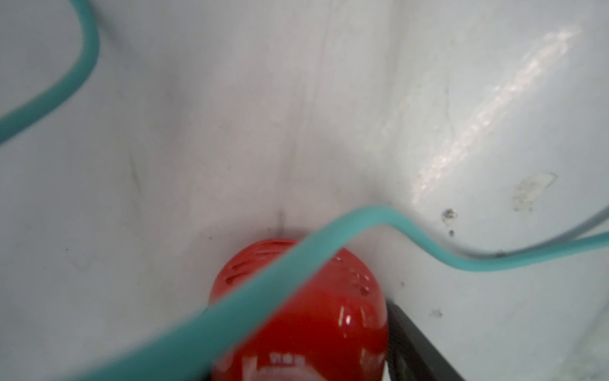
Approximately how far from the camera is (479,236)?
82 millimetres

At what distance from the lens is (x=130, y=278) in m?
0.10

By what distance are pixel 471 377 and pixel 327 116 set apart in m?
0.12

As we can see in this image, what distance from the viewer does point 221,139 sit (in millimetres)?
76

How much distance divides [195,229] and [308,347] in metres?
0.05

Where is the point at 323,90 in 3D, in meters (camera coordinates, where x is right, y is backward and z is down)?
(0.005, -0.069, -0.026)

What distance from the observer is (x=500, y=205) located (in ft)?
0.26

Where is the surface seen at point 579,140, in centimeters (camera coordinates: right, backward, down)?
(7.7, -6.9, -1.3)

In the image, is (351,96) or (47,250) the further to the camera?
(47,250)

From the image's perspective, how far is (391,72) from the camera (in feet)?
0.22

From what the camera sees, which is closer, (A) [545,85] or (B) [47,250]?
(A) [545,85]

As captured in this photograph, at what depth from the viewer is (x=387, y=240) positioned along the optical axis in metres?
0.09

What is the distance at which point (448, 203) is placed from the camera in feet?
0.26

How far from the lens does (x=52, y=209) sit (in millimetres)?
91

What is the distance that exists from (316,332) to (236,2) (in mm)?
84

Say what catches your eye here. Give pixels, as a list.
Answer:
- teal charging cable [270, 278]
- red electric shaver [297, 309]

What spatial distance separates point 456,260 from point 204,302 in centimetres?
9.7
